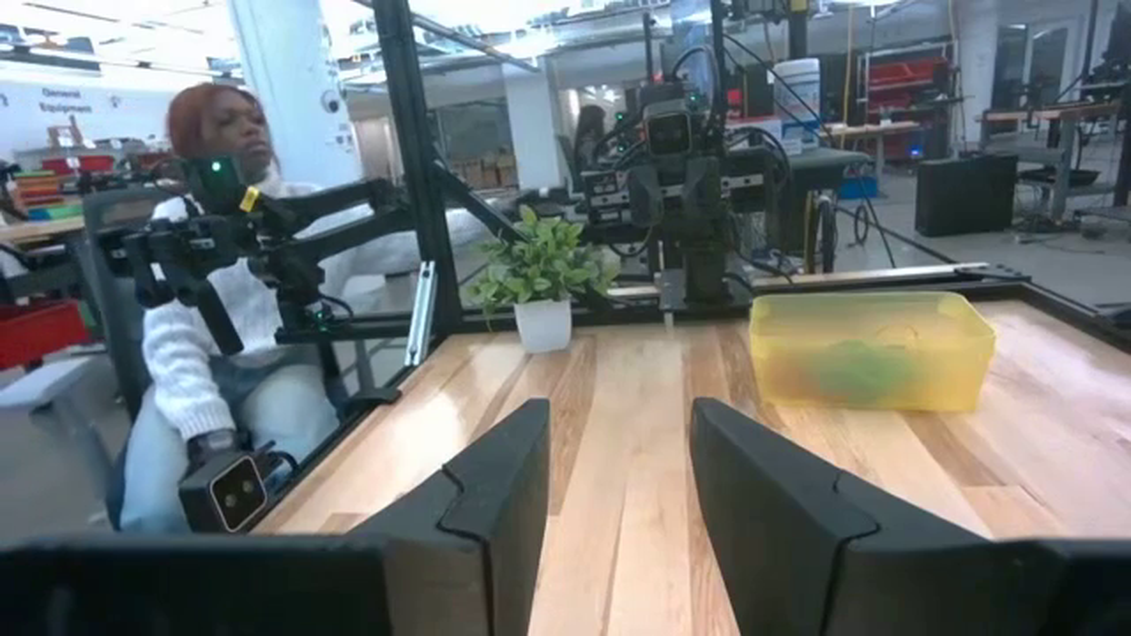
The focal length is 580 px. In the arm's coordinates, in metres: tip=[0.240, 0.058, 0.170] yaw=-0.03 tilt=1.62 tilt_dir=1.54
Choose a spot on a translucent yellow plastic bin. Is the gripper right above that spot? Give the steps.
Translucent yellow plastic bin: at (889, 350)
Spot straight below the gripper: below the image
Offset right in the image: about 0.238 m
Offset up in the image: about 0.334 m
Image right, in the arm's axes = (cos(yaw), sin(yaw)) = (cos(-0.03), sin(-0.03)) = (1.000, -0.030)
Image up, in the arm's axes = (-sin(yaw), cos(yaw)) = (0.030, 1.000)
Move = offset right * image right + offset up * image up = 0.238 * (1.000, -0.030) + 0.334 * (0.030, 1.000) = (0.248, 0.327) m
New position = tip + move = (0.240, 0.058) + (0.248, 0.327) = (0.488, 0.385) m
Distance to move = sqrt(0.248^2 + 0.327^2) = 0.410 m
Lined up (within 0.02 m)? 0.410 >= 0.02, so no
